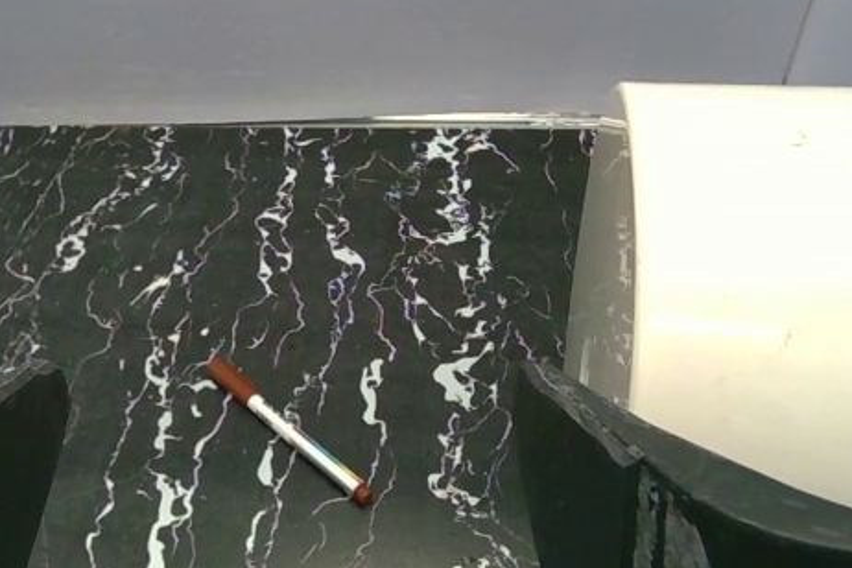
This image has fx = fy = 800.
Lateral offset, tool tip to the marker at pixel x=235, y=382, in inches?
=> left by 1.8 inches
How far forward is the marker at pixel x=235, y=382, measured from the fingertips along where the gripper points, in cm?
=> around 19.6 centimetres
